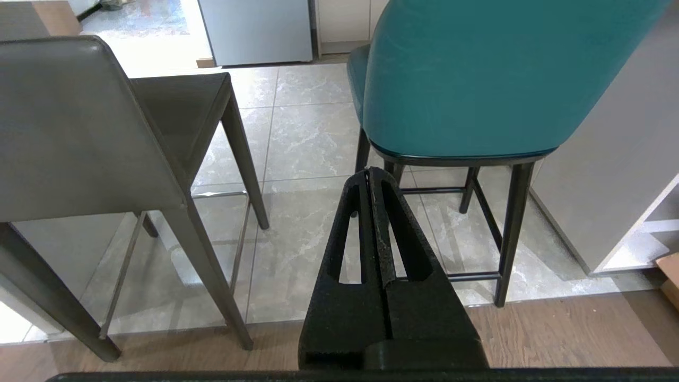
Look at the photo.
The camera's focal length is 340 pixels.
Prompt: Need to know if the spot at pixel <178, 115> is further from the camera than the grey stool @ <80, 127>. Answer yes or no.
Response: yes

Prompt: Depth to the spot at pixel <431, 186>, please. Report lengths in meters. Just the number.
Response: 1.354

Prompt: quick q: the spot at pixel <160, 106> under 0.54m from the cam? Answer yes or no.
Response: no

